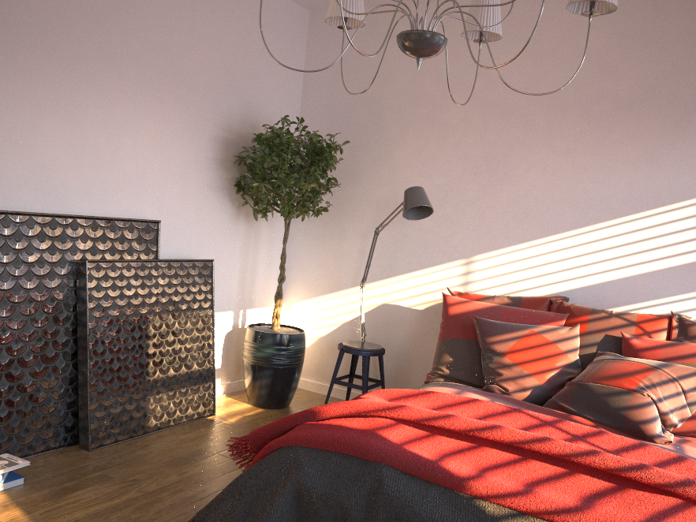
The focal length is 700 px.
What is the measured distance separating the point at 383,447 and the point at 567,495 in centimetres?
68

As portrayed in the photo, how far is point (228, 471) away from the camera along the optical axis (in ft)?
11.8

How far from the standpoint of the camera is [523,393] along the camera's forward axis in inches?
144

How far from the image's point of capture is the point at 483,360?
3901 mm

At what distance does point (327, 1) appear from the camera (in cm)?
515

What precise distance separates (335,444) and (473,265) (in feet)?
7.65

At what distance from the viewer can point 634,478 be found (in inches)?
95.0

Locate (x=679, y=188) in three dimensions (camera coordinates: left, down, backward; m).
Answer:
(-1.94, -0.43, -4.17)

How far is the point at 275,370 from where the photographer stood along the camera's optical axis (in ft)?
15.5

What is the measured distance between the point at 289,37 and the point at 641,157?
261 cm

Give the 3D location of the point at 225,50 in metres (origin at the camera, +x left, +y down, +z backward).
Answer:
(0.81, -1.39, -4.64)

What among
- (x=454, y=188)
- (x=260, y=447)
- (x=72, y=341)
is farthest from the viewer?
(x=454, y=188)

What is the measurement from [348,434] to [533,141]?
261cm

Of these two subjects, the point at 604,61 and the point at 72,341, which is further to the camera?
the point at 604,61

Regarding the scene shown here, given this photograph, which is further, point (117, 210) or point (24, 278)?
point (117, 210)

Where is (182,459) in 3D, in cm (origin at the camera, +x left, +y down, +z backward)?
(89, 106, -369)

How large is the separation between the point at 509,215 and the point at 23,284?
9.77 ft

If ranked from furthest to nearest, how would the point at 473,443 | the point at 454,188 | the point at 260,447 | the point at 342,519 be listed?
the point at 454,188 → the point at 260,447 → the point at 473,443 → the point at 342,519

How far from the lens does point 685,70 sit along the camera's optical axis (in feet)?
13.6

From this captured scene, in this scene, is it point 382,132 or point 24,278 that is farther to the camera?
point 382,132

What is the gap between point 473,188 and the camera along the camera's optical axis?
4.78 m

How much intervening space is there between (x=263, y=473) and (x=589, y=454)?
1.24 m

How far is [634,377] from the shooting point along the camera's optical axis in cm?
337
